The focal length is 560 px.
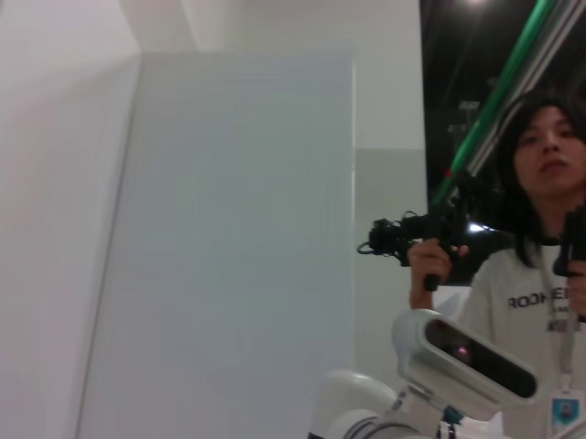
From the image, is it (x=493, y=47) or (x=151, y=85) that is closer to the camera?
(x=151, y=85)

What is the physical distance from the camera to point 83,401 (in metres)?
0.794

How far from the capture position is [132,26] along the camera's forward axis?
0.946 metres

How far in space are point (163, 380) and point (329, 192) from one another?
368mm

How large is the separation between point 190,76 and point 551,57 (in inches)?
95.03

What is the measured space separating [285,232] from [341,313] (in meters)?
0.147

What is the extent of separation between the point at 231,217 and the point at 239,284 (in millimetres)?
107

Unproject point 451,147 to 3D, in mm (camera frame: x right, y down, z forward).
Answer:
(1245, -562, 4226)

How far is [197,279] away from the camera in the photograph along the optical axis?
0.836m

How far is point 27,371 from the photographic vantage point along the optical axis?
65.0 centimetres

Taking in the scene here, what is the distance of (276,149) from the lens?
34.94 inches

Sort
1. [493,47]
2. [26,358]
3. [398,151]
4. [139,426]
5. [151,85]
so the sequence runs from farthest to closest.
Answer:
[493,47]
[398,151]
[151,85]
[139,426]
[26,358]

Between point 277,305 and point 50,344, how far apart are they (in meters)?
0.306

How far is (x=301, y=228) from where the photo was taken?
84.8 cm

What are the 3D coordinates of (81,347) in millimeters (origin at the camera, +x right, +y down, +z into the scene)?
(-288, 177, 792)

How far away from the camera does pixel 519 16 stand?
325.5cm

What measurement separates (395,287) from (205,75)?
3.129 feet

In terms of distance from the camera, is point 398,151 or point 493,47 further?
point 493,47

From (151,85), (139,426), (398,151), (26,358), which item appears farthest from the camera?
(398,151)

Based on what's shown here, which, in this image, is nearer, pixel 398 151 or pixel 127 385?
pixel 127 385

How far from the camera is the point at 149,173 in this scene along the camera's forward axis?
0.892m

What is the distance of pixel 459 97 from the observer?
13.045 ft

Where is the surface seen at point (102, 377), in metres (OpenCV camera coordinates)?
(-0.264, 0.222, 0.804)
